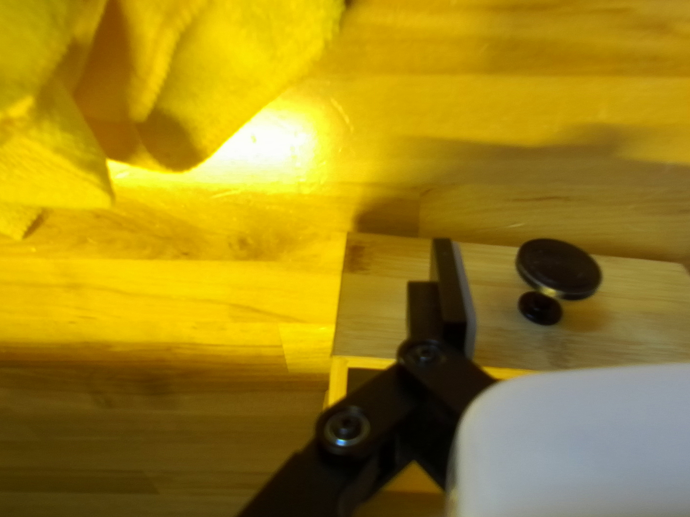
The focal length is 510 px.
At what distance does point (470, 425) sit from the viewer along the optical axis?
7.1 cm

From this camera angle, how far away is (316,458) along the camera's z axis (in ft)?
0.298

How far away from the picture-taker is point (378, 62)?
0.582 ft

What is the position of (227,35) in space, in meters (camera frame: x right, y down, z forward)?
(-0.034, -0.066, 0.153)

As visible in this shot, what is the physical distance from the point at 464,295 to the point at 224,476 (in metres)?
0.360

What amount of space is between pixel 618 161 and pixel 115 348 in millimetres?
278

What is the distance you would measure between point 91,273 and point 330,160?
13.9 cm

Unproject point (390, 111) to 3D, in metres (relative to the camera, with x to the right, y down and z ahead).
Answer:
(0.017, -0.055, 0.190)

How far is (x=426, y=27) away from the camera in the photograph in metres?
0.168

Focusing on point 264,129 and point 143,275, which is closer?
point 264,129

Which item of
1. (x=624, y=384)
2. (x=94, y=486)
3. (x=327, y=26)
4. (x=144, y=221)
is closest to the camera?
(x=624, y=384)

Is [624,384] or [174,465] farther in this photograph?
[174,465]

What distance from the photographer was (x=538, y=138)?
0.191 meters

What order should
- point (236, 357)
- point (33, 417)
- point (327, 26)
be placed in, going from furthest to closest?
point (33, 417) > point (236, 357) > point (327, 26)

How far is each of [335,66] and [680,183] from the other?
0.148 m

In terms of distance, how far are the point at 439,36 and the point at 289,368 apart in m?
0.205

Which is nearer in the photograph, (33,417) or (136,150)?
(136,150)

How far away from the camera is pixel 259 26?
15.0cm

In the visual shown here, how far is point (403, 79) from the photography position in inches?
7.11

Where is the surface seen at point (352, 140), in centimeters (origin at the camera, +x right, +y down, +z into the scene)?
(0.3, -4.6, 19.9)

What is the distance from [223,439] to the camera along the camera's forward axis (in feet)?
1.209

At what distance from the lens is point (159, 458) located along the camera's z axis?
39.4 cm

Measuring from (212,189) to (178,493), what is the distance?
1.077ft
